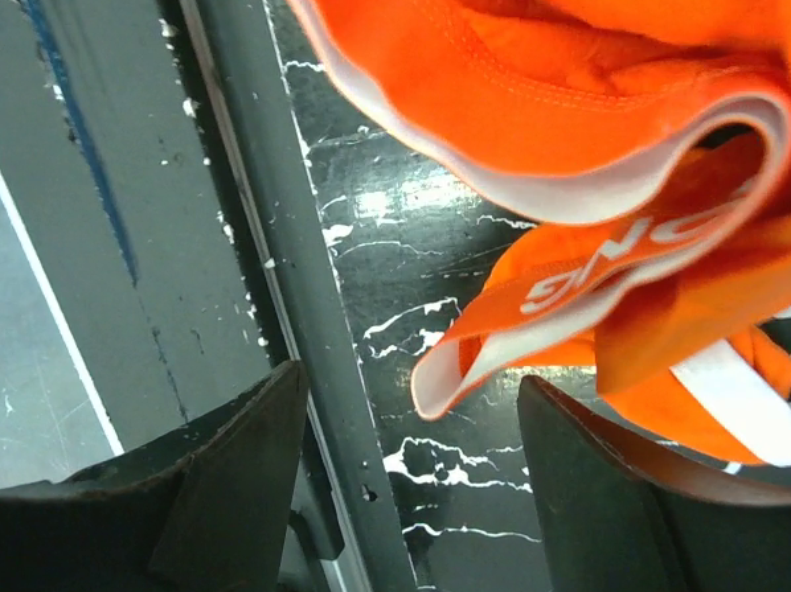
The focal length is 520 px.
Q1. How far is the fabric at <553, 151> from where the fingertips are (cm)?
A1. 7.7 centimetres

